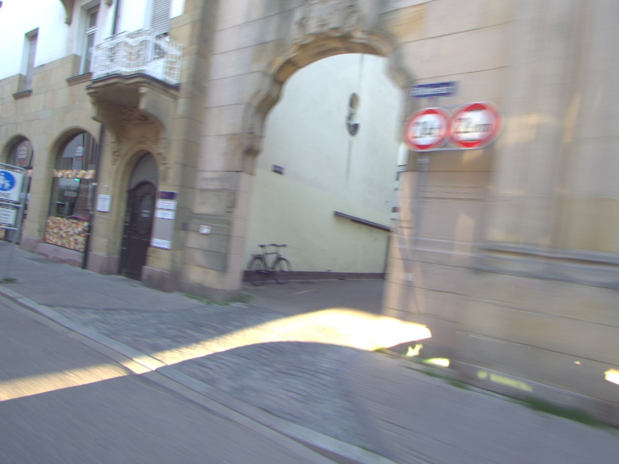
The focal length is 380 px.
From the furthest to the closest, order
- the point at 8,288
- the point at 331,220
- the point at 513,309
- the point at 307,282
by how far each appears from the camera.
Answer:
1. the point at 331,220
2. the point at 307,282
3. the point at 8,288
4. the point at 513,309

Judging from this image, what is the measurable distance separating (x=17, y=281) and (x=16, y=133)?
7892mm

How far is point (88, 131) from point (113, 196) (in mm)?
2298

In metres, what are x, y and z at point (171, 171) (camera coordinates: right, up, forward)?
(-2.95, 1.24, 8.15)

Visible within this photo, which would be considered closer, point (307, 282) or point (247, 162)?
point (247, 162)

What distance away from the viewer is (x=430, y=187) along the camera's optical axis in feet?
18.1

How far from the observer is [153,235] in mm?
8427

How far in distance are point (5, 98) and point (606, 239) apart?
18107mm

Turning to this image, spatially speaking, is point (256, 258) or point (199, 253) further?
point (256, 258)

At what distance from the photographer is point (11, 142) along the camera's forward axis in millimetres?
13636

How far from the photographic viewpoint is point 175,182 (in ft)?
26.5

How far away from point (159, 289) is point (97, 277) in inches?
92.1

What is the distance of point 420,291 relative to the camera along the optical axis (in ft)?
17.4

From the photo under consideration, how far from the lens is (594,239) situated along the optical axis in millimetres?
4006

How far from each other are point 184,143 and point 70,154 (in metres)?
6.59

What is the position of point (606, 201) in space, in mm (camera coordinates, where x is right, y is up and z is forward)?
(3047, 299, 3966)

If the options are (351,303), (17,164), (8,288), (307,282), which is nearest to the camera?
(8,288)

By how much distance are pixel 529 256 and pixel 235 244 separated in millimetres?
5166

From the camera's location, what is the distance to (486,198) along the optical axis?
5.07 m

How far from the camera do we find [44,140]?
467 inches

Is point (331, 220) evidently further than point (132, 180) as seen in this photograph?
Yes

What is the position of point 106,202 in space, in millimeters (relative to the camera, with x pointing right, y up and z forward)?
(-5078, 706, 9490)

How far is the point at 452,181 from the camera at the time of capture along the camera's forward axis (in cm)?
536
